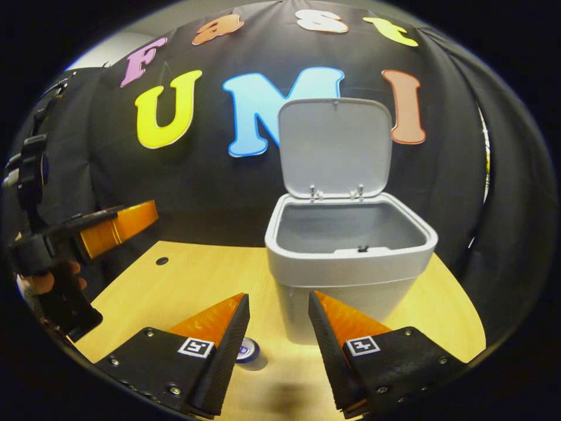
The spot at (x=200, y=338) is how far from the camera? 6.8 centimeters
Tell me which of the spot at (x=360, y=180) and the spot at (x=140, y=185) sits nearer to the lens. the spot at (x=360, y=180)
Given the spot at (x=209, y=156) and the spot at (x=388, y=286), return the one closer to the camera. the spot at (x=388, y=286)
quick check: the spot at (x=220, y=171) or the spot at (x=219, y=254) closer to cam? the spot at (x=220, y=171)
